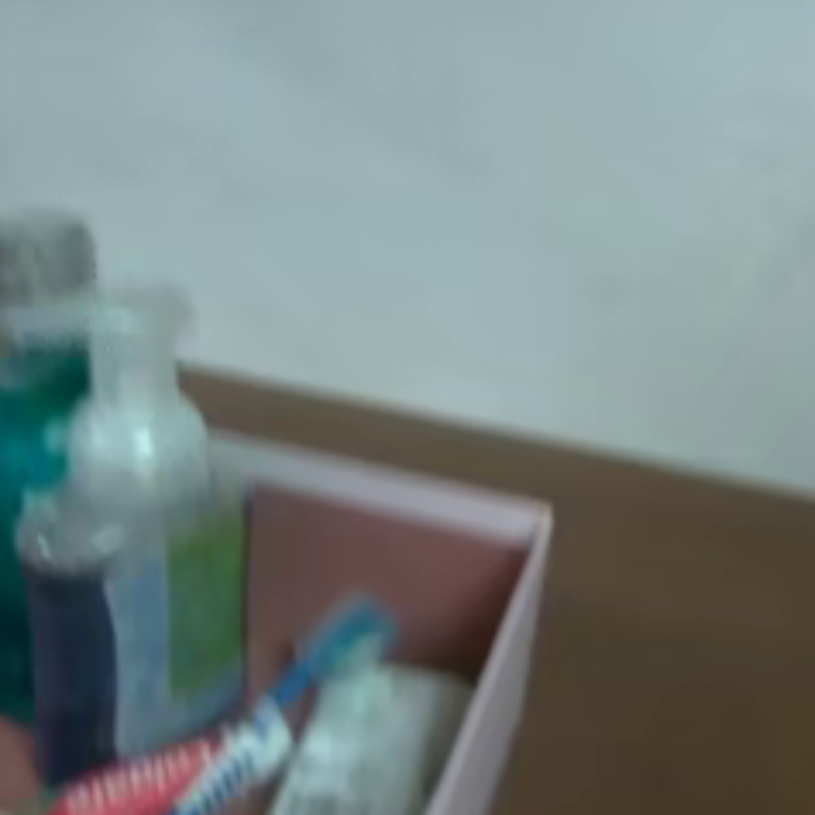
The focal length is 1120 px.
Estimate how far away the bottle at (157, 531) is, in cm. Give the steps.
Real size ≈ 7.1 cm
Edge pixels: (18, 544), (244, 524)
Size in pixels = √((244 − 18)² + (544 − 524)²) = 227 px
Depth = focal length × real size / size in pixels = 1120 × 7.1 / 227 = 35.0 cm
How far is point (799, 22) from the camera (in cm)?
54.8
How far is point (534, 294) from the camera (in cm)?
63.7
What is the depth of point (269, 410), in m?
0.658
